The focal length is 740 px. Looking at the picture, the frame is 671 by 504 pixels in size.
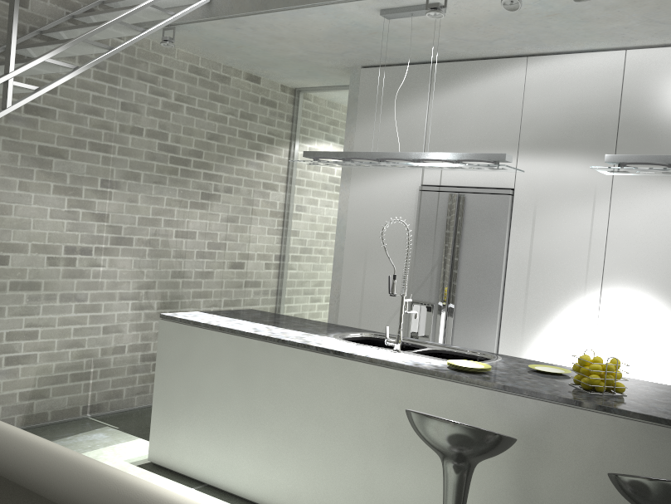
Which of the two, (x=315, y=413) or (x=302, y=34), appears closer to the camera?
(x=315, y=413)

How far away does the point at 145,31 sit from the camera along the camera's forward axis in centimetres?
466

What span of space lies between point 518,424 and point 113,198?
364 cm

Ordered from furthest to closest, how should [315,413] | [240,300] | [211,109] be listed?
[240,300] → [211,109] → [315,413]

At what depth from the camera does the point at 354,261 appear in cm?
613

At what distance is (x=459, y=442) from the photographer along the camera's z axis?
9.32 feet

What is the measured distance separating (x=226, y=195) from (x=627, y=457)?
4.45 metres

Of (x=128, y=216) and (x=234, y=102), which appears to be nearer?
(x=128, y=216)

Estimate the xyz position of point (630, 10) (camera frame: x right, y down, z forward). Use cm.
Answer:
(167, -136, 422)

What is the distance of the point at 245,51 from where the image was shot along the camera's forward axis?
5.99m

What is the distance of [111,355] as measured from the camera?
5.77 m

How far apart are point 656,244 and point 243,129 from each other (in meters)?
3.69

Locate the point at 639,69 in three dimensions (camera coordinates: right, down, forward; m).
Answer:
(1.99, -1.20, 4.91)

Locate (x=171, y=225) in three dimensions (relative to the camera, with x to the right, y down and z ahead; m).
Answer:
(-1.39, -0.22, 6.17)

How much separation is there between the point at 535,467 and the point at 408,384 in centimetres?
71

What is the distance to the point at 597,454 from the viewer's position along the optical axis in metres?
3.14

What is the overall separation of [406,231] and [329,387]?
86.9 inches

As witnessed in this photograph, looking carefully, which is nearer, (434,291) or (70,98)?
(70,98)

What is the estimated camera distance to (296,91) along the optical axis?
736cm

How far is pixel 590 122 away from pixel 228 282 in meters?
3.44

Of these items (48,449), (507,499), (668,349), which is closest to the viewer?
(48,449)

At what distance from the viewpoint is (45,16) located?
198 inches

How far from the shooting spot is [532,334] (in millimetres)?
5260
